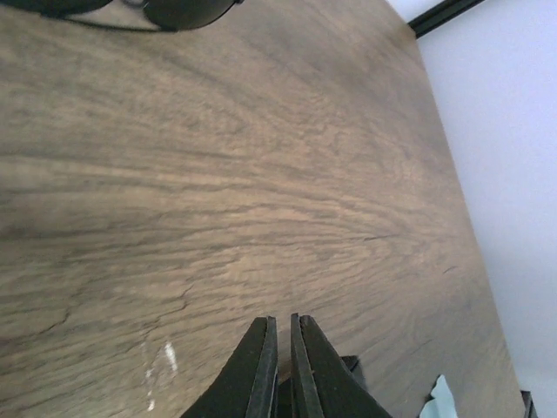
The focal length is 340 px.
<question>closer one? point (x=345, y=41) / point (x=459, y=43)</question>
<answer>point (x=345, y=41)</answer>
<question>Find the distance between point (x=83, y=71) and the camera. I need it in inches. A rough figure will do.</question>
<answer>5</answer>
<question>I want to know how far point (x=327, y=138) is from the camera. I need it in inches. A rough figure will do.</question>
<answer>11</answer>
<question>Which is closest to the camera between point (x=92, y=347) and point (x=443, y=194)?</question>
<answer>point (x=92, y=347)</answer>
<question>how far is it point (x=327, y=138) to point (x=459, y=43)
I need it in inches. A rough figure will do.</question>
<answer>22</answer>
<question>how far away is point (x=204, y=94) from the camera in this shot
I need it in inches. A rough figure will do.</question>
<answer>7</answer>
